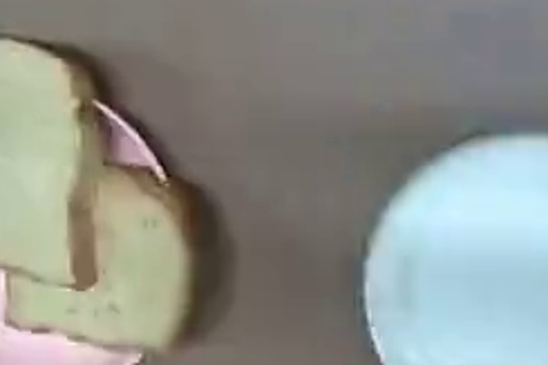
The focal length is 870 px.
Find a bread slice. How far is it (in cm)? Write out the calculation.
Position in the image: (12, 124)
Edges: (6, 270), (20, 42)
Span in the image = √((20 - 6)² + (270 - 42)²) = 228 px
Real span ≈ 13.8 cm
Depth = focal length · real span / span in the image = 870 · 13.8 / 228 = 52.7 cm
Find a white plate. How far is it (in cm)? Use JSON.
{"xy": [528, 251], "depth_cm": 47.5}
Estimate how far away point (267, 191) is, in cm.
52.7
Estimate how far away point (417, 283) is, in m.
0.489
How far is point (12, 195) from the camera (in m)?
0.513
